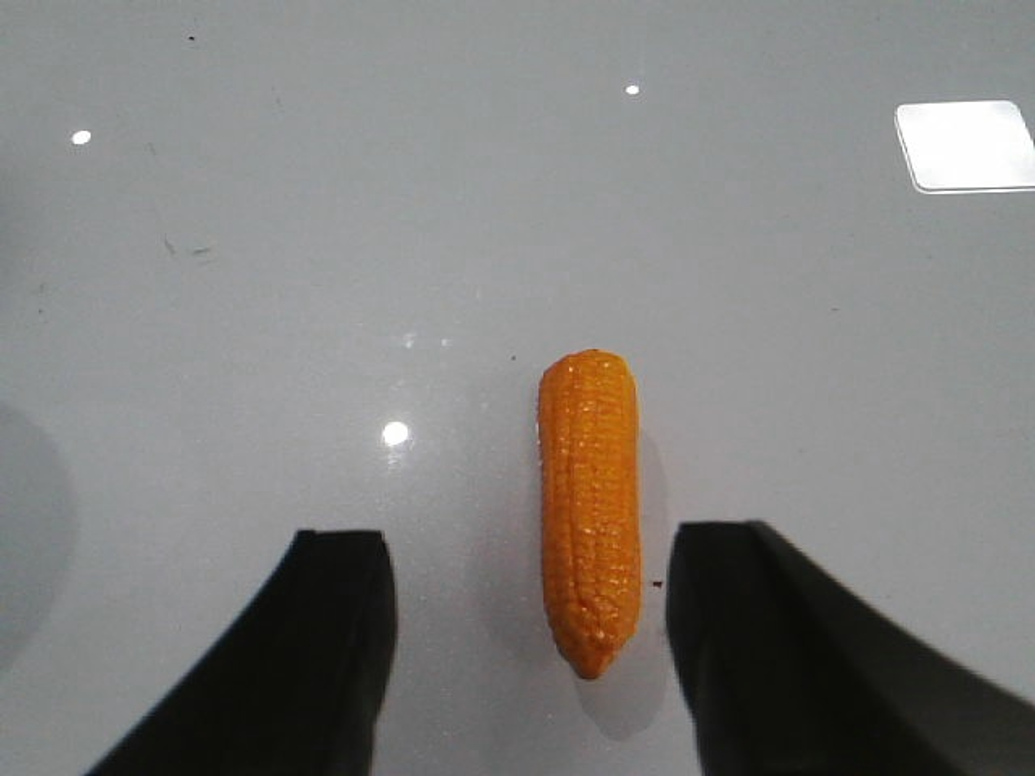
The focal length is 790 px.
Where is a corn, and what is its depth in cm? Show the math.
Position in the image: (587, 392)
Opposite edges: (586, 351), (593, 678)
Span in pixels = √((593 - 586)² + (678 - 351)²) = 327 px
True span ≈ 13.2 cm
Depth = focal length × true span / span in pixels = 790 × 13.2 / 327 = 31.9 cm
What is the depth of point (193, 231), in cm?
47.3
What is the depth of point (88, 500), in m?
0.376
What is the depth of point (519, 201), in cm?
46.3
